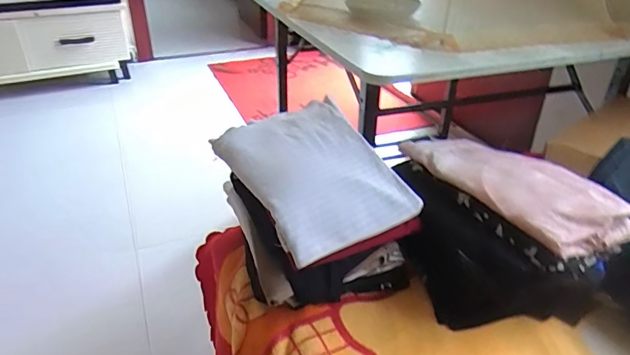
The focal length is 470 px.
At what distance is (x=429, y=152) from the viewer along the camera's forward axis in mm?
698

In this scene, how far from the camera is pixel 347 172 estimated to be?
0.616 m

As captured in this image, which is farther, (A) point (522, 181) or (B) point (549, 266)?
(A) point (522, 181)

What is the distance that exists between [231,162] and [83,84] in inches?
94.01

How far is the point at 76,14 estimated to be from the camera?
2.331 m

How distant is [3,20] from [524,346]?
2.716 meters

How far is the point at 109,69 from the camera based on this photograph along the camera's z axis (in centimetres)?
263.1

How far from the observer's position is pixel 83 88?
2611 mm

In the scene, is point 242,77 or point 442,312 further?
point 242,77

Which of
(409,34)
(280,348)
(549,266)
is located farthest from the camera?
(409,34)

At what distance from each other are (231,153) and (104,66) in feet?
7.620

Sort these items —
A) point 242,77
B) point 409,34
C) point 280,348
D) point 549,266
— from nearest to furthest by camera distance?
point 549,266, point 280,348, point 409,34, point 242,77

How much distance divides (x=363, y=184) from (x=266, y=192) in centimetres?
12.6

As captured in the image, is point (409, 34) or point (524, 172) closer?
point (524, 172)

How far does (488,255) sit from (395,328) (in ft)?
0.491

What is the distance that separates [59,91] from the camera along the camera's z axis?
8.481 ft

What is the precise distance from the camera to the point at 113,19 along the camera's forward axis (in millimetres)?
2404

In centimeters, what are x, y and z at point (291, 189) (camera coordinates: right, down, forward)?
(-2.9, 1.5, 58.5)

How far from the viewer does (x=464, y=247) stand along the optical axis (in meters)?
0.613

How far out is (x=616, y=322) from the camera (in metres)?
0.633

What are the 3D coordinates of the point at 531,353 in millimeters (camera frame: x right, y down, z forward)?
(266, 215, 580)

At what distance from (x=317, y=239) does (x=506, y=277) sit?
0.229m

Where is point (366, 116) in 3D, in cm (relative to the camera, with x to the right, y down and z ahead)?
(9.9, -11.5, 89.8)
